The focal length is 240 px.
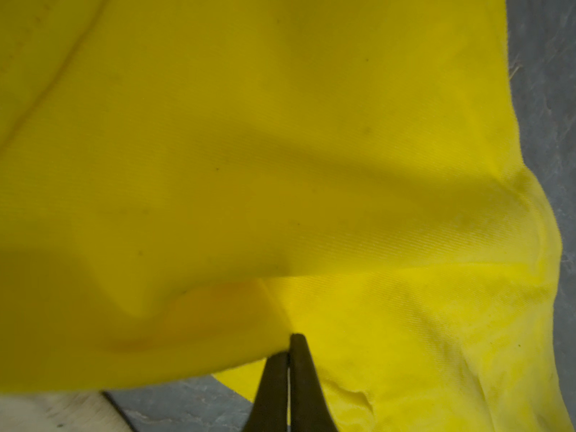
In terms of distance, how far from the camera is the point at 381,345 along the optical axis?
0.148 m

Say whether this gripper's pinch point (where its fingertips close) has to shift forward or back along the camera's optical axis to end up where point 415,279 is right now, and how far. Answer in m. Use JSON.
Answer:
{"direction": "forward", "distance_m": 0.047}

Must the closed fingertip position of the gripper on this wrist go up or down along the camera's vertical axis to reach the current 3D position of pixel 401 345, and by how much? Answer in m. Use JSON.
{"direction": "down", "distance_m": 0.024}

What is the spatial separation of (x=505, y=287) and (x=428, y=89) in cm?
14.2

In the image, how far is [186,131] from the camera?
0.085 meters

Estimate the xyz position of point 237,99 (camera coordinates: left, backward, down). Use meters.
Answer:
(0.019, -0.087, -0.040)

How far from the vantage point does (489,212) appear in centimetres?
12.3

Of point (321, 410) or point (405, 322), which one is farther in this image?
point (405, 322)

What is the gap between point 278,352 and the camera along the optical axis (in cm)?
8.3

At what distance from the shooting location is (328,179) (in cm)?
10.3

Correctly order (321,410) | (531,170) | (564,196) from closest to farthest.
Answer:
(321,410) < (531,170) < (564,196)

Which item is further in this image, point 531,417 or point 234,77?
point 531,417

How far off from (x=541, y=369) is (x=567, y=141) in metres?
0.215

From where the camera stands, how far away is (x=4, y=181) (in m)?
0.071

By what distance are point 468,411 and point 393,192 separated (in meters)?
0.180

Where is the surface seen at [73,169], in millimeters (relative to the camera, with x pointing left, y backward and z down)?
(70, -76, -14)

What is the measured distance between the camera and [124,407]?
123 millimetres

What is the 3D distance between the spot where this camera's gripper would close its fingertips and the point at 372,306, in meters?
0.065

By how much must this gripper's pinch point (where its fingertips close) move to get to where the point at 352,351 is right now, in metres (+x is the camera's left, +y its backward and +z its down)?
(-0.041, -0.052, 0.027)

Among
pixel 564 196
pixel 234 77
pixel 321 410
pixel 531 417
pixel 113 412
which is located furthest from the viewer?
pixel 531 417

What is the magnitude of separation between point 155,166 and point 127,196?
14mm

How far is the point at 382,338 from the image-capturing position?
0.147 metres

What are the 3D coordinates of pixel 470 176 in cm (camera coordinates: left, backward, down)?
(-9.2, -12.5, -1.9)

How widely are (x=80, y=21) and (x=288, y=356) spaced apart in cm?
11.5

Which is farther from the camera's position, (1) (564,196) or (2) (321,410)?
(1) (564,196)

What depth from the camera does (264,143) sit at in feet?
0.311
